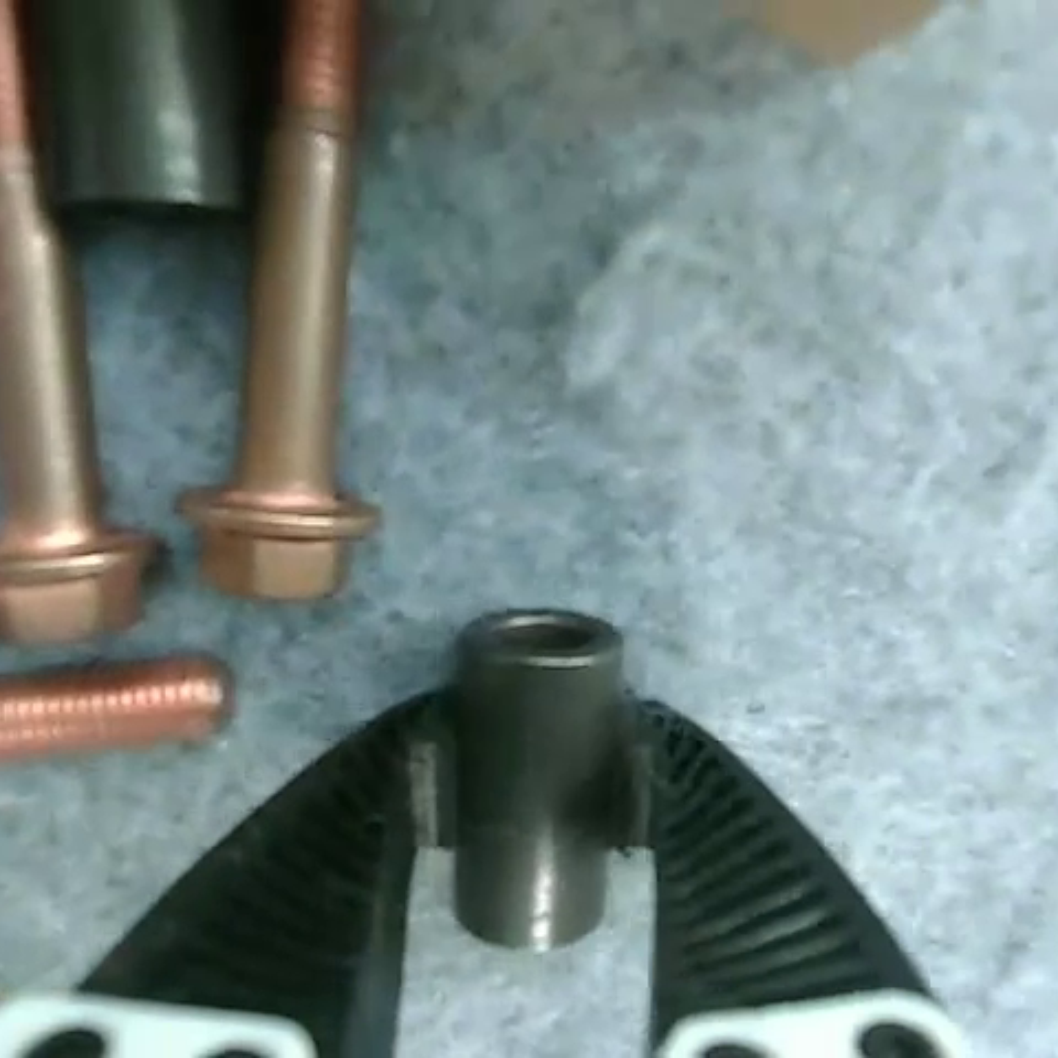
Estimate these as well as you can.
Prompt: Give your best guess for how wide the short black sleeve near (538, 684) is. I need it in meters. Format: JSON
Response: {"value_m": 0.025}

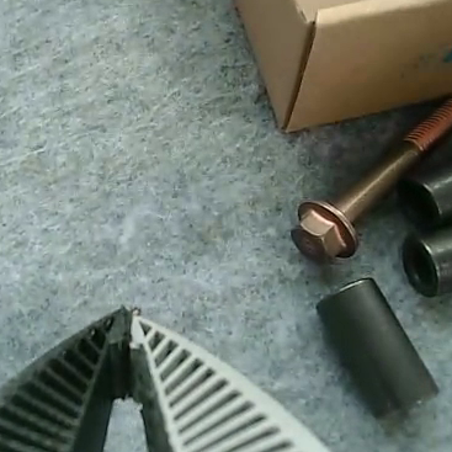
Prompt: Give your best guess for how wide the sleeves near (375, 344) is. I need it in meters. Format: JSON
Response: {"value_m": 0.018}

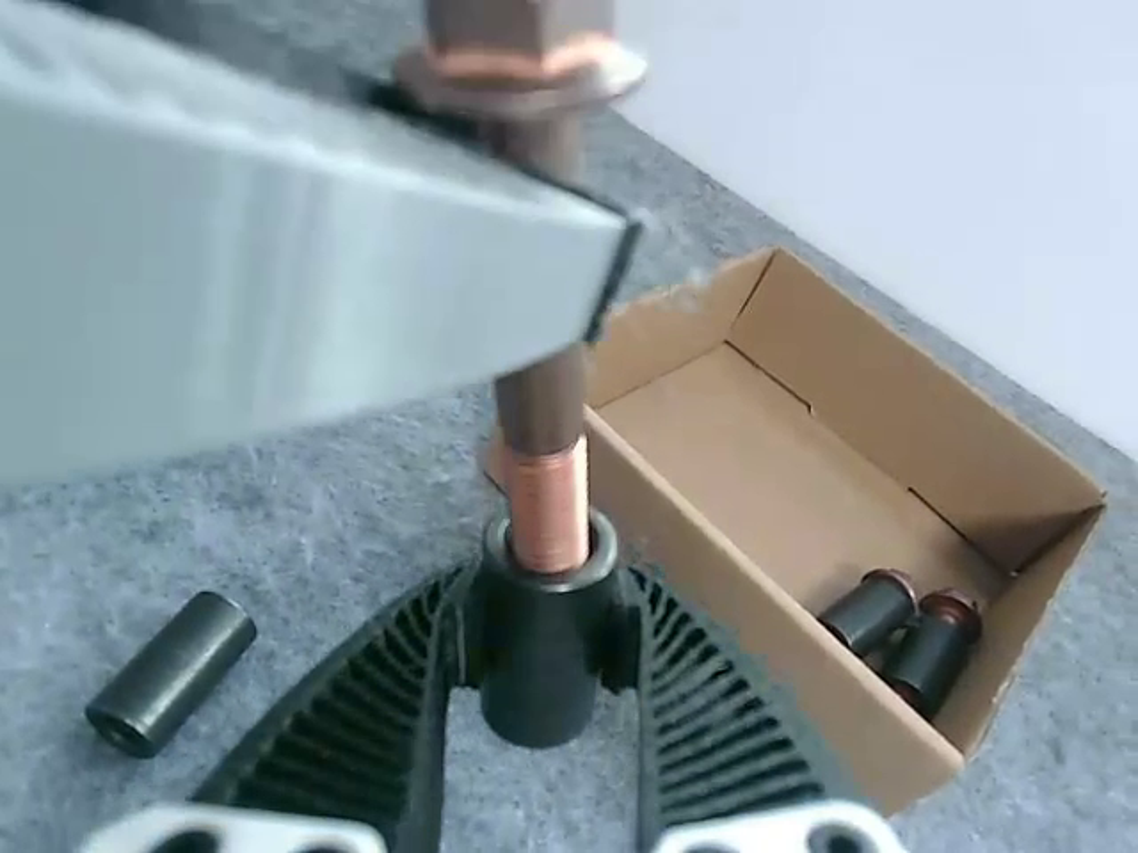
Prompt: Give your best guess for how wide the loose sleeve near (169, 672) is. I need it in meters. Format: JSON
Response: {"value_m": 0.018}

